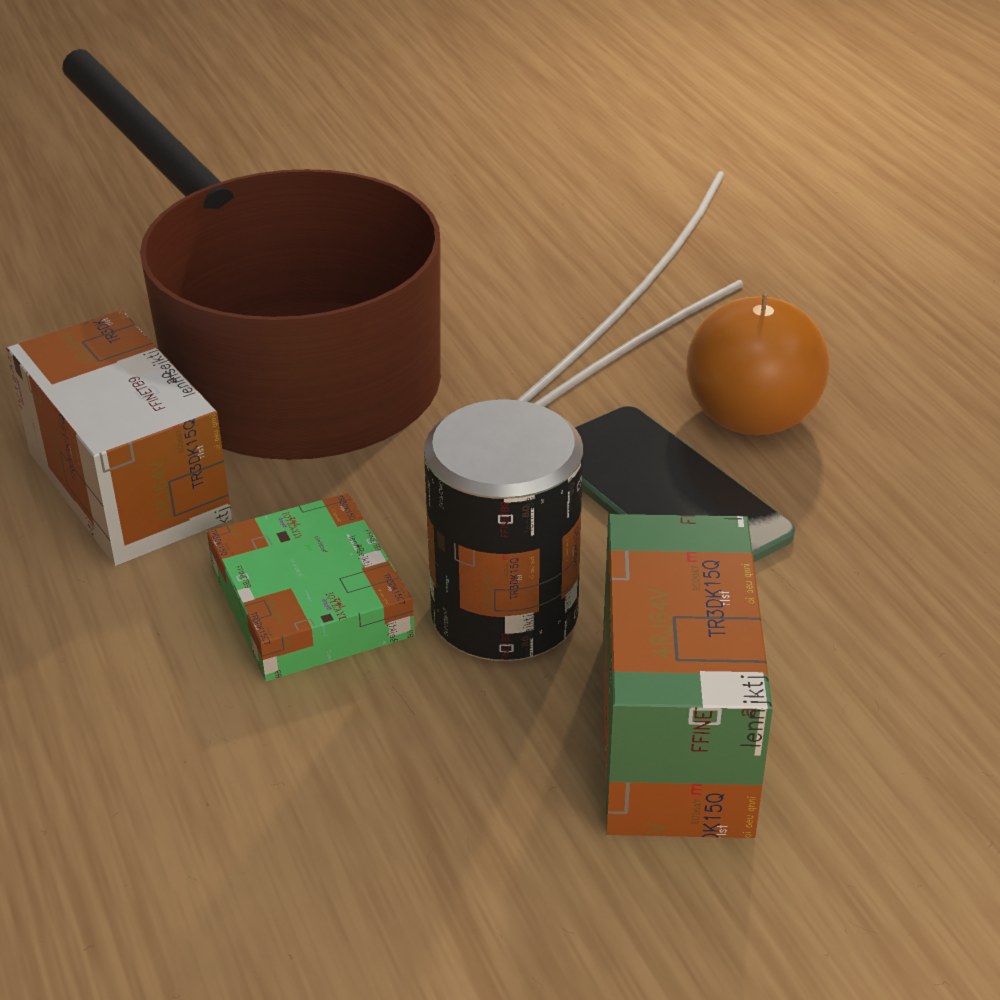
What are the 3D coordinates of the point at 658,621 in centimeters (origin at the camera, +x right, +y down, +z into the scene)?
(6.8, 5.2, 72.1)

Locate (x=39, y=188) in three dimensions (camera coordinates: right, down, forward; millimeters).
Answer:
(-331, -224, 1202)

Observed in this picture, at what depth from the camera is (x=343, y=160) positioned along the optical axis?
123.2cm

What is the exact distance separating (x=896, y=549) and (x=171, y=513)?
38.2cm

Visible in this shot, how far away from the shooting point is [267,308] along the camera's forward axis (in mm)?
1066

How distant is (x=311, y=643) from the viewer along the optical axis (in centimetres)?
80.6

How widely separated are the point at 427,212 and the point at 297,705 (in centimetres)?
32.5

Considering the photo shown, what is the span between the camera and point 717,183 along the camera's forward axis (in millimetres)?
1191

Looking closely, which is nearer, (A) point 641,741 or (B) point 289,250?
(A) point 641,741

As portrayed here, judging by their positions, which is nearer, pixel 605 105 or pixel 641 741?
pixel 641 741

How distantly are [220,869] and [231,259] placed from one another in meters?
0.443

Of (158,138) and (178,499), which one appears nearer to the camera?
(178,499)

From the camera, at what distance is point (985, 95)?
131.0 centimetres

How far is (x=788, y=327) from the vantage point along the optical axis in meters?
0.921

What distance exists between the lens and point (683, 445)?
0.942 meters

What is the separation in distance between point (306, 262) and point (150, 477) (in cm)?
24.6

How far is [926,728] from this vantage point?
78.2 centimetres
